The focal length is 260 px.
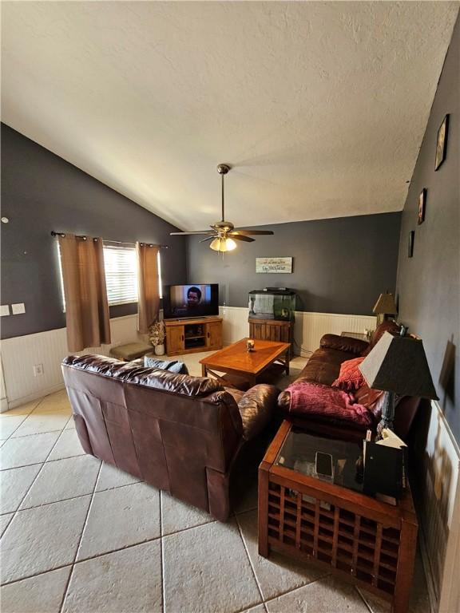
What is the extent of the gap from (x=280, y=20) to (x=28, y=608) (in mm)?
3052

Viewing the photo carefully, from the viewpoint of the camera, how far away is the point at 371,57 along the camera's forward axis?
1485 mm

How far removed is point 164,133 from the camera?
2414 millimetres

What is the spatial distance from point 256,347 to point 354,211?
246cm

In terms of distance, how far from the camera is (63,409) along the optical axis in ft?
9.11

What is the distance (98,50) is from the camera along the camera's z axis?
1.70m

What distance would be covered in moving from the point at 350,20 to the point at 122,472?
3.06 m

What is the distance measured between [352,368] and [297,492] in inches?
52.1

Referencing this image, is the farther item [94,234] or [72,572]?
[94,234]

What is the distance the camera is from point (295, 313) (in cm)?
446

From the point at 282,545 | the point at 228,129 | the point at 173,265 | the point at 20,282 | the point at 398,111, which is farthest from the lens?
the point at 173,265

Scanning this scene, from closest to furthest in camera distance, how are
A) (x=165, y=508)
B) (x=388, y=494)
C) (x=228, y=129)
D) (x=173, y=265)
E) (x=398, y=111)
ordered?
(x=388, y=494) < (x=165, y=508) < (x=398, y=111) < (x=228, y=129) < (x=173, y=265)

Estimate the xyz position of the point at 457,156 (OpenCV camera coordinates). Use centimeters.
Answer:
(105, -69, 118)

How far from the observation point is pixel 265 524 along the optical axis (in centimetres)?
127

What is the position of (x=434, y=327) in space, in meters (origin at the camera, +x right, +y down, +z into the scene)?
(1.16, 0.12, 1.46)

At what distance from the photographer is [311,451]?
4.50 ft

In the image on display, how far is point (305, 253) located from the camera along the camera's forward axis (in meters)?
4.32

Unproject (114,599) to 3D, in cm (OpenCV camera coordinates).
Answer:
(-51, 129, 113)

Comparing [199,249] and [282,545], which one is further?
[199,249]

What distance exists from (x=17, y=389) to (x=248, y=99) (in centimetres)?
362

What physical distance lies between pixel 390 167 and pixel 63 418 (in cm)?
418

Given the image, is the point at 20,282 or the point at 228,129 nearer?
the point at 228,129

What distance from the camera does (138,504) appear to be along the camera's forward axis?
1590 mm
